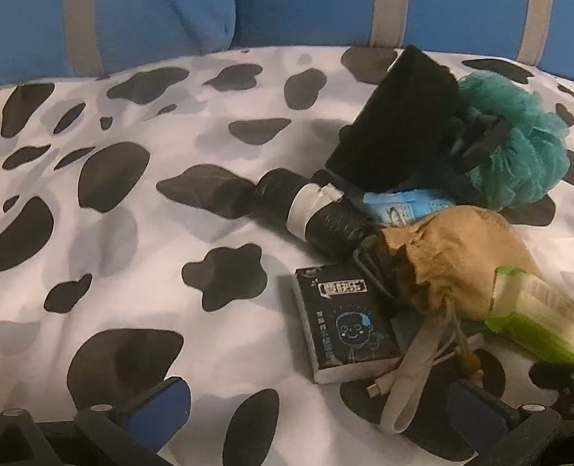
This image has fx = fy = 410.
**How far are point column 456, row 458 and the black tissue pack located at column 347, row 330 from each other? (in centimeters) No need to be exact.**
10 centimetres

**What's the depth to the black tissue pack located at column 347, row 330? (in centimeters) No need to be exact.**
22 centimetres

**I'm trying to tell which is farther from the camera, point column 456, row 458 or point column 321, row 74.**
point column 321, row 74

**Please report the distance between the lens and point column 548, row 325. (in centimeters) No need to be exact.**
22 centimetres

**Check whether the distance from the camera to point column 403, row 23 is below 20 centimetres.**
no

